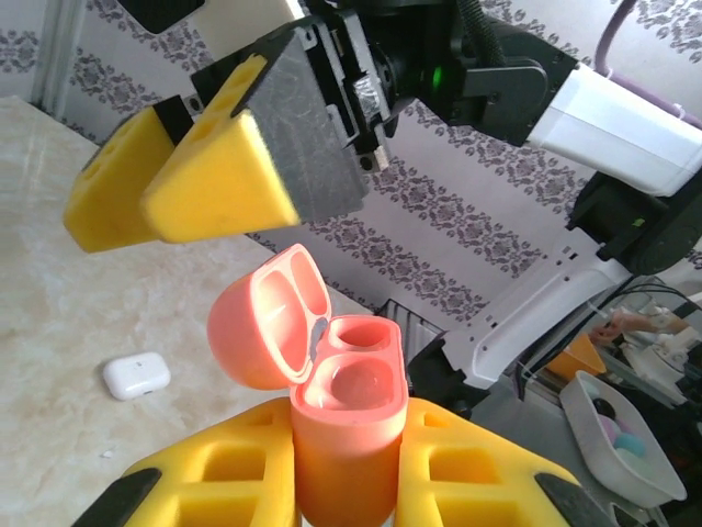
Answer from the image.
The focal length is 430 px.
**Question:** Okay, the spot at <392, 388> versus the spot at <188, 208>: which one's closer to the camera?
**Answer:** The spot at <392, 388> is closer.

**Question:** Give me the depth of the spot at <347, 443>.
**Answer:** Roughly 6.9 cm.

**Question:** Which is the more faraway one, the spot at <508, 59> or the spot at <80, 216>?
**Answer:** It would be the spot at <508, 59>.

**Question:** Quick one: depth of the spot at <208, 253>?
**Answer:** The depth is 66.0 cm.

